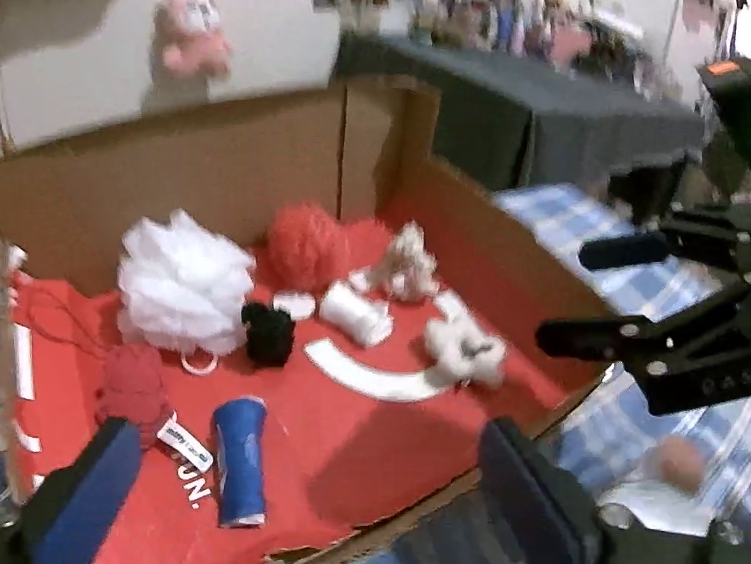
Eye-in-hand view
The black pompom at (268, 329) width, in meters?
Approximately 0.029 m
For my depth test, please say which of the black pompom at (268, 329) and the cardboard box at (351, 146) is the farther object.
The cardboard box
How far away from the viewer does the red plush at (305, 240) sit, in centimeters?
Approximately 32.6 cm
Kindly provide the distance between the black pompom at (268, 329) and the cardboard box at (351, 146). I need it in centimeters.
Approximately 18.6 cm
